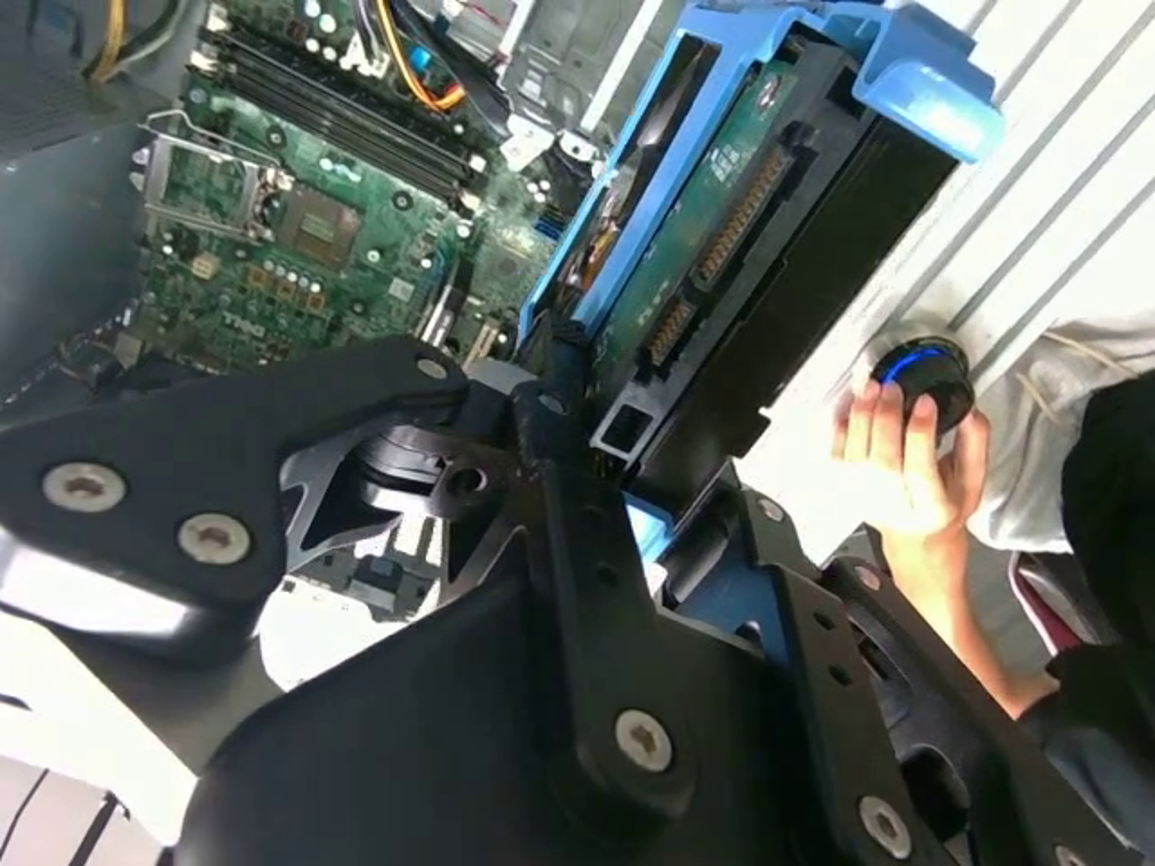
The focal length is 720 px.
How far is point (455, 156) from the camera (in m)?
0.39
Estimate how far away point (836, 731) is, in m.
0.07
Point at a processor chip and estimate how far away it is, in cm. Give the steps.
Pixel: (318, 226)
Edge pixels: (286, 211), (352, 244)
Span in pixels = √((352 - 286)² + (244 - 211)²) = 74 px
Physical span ≈ 4.1 cm
Distance = focal length · physical span / span in pixels = 720 · 4.1 / 74 = 39.9 cm
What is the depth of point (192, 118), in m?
0.39
